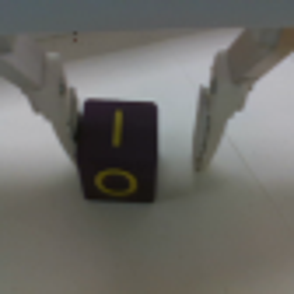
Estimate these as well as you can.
> What does the purple block @ (120,152) measure across in inches?
1.2 inches.
> How long is the purple block @ (120,152) in inches?
1.7 inches.
> camera to the purple block @ (120,152) distance pls
[inches]
5.6 inches.
